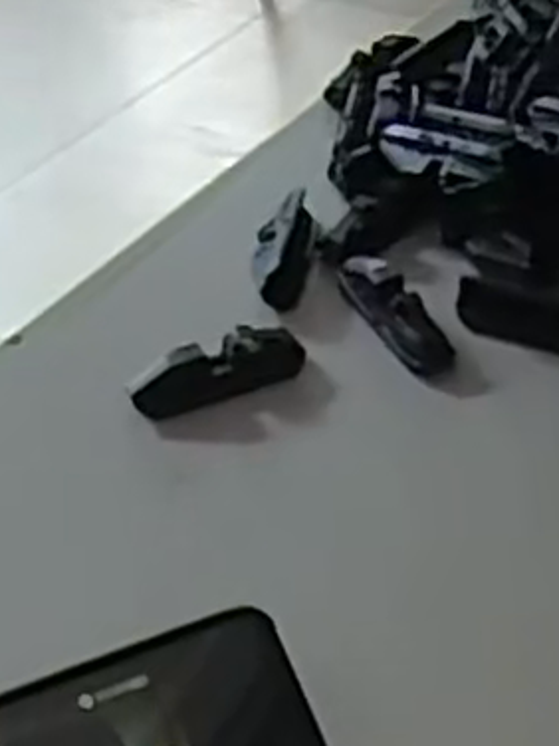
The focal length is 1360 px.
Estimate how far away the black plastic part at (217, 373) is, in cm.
54.6
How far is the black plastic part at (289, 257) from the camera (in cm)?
60.2
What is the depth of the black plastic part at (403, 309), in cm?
56.7
